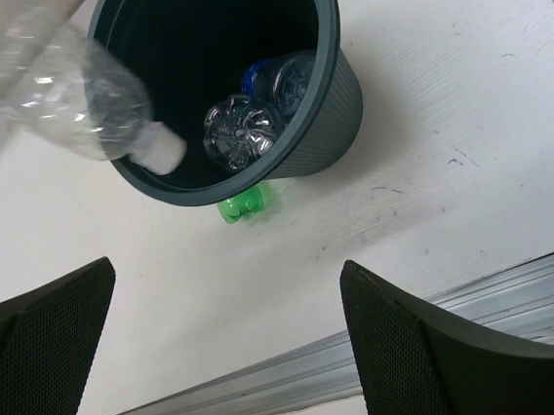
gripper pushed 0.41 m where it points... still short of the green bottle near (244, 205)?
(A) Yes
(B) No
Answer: (B) No
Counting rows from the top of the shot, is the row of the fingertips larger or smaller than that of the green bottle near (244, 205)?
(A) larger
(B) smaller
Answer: (A) larger
